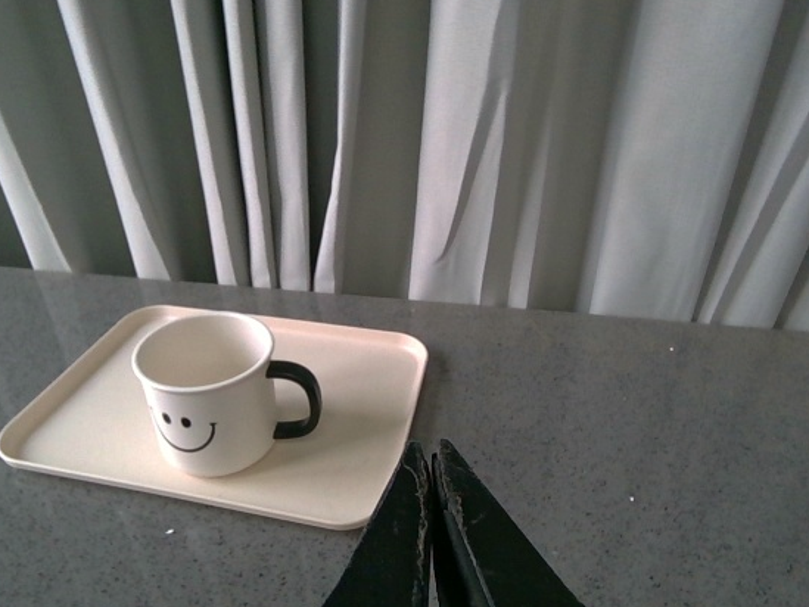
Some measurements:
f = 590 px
Not the length, the width: how wide is the mug @ 202,367 (centimeters)?
Answer:
9.2 centimeters
What's the range from the camera to the mug @ 202,367 (centimeters)?
Answer:
44.9 centimeters
